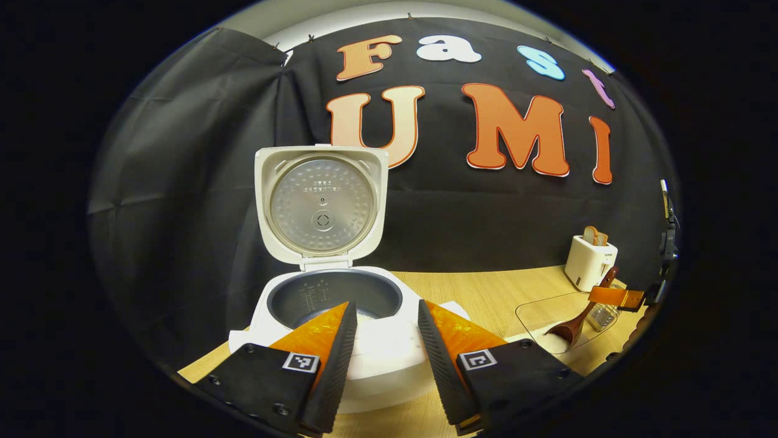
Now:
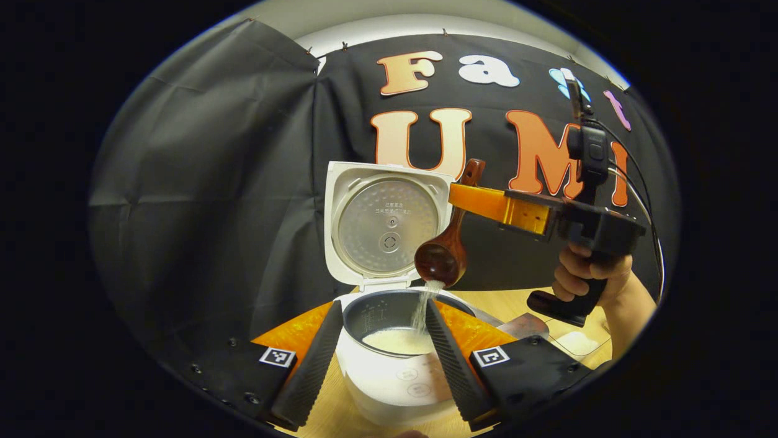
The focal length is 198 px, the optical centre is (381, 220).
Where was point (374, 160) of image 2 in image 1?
[330, 144]
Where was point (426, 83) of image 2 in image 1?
[381, 65]
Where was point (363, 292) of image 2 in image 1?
[302, 271]
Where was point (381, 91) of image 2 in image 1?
[337, 76]
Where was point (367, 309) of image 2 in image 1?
[306, 288]
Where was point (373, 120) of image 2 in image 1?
[328, 105]
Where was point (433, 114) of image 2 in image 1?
[385, 94]
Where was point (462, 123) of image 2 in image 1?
[414, 100]
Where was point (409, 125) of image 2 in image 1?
[361, 106]
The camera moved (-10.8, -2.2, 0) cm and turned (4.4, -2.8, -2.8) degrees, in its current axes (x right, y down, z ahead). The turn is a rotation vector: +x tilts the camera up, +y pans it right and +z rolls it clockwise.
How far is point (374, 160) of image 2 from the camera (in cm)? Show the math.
Same point in image 1: (330, 144)
Lens distortion: too large to triangulate
Depth by eye ≈ 65.9 cm
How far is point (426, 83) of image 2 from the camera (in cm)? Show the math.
Same point in image 1: (381, 65)
Lens distortion: too large to triangulate
Depth by eye ≈ 55.1 cm
